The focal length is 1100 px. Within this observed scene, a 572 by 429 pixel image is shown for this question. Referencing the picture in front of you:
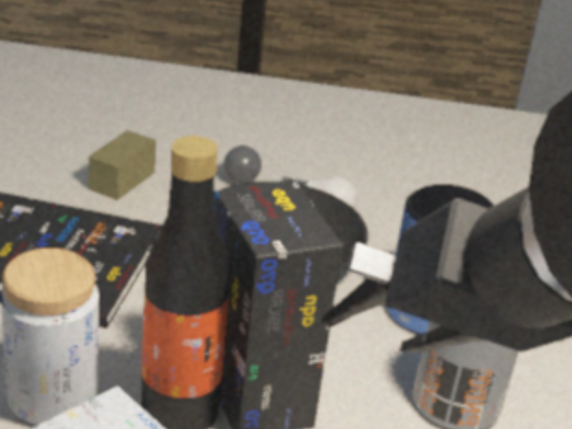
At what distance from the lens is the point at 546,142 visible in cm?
46.9

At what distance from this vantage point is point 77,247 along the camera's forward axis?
3.239 feet

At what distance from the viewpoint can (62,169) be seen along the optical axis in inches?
44.34

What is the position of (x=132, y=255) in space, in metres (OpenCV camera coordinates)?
(-0.138, 0.036, 0.986)

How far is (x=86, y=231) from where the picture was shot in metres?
1.01

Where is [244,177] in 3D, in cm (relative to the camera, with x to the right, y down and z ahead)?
(-4.2, -3.7, 111.2)

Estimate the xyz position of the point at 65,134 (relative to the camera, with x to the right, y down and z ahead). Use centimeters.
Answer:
(-24.0, -8.9, 119.0)

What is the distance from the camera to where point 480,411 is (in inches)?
33.00

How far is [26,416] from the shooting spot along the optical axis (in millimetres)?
797

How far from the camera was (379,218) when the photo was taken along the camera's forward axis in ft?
3.61

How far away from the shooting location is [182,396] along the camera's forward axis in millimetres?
791

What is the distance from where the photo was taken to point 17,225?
1009 mm
